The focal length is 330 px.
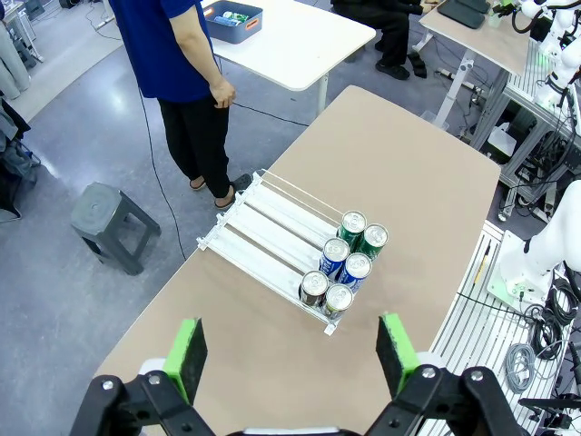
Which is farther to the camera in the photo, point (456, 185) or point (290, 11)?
point (290, 11)

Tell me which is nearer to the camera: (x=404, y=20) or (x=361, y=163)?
(x=361, y=163)

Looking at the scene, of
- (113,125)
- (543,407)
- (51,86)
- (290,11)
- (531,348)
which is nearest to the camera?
(543,407)

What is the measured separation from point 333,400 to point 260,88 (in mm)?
2133

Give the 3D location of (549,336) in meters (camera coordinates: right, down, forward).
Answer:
(0.821, 0.339, 0.797)

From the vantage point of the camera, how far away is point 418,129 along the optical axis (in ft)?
3.159

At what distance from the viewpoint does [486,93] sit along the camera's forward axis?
2294 mm

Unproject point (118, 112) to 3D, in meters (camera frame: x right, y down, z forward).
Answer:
(-1.415, -0.950, 2.213)

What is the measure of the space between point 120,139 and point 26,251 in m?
1.062

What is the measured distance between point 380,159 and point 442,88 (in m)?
2.007

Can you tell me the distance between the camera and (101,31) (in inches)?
109.01

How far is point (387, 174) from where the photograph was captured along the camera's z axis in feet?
2.888

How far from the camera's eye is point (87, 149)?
2.055 m

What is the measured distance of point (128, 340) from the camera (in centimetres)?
67.6

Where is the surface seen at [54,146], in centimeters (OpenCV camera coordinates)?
(-197.3, -69.2, 208.1)

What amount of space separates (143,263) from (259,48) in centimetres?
129.3

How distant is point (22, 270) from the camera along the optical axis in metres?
1.651

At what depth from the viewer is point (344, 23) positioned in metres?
1.191

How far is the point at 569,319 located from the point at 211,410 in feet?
3.711

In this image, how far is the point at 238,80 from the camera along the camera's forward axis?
2.251 m

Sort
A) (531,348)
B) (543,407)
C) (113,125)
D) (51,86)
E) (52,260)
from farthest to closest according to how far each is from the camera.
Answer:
(51,86), (113,125), (52,260), (531,348), (543,407)

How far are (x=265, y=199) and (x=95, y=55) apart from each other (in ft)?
10.226
